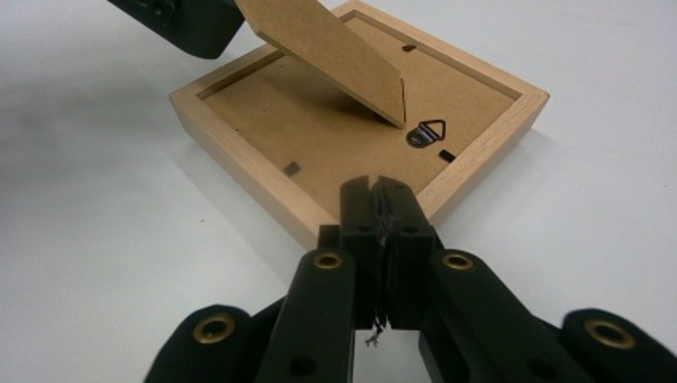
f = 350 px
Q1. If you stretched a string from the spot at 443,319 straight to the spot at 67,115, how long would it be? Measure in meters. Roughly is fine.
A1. My estimate is 0.22 m.

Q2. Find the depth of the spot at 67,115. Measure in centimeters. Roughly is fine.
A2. About 19 cm.

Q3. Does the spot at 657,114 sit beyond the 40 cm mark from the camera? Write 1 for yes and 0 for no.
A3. 0

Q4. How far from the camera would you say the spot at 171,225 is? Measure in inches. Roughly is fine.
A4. The spot at 171,225 sits about 6 in away.

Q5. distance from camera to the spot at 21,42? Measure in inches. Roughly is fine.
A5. About 9 in from the camera.

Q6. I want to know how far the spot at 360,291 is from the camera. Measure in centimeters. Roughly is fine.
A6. About 8 cm from the camera.

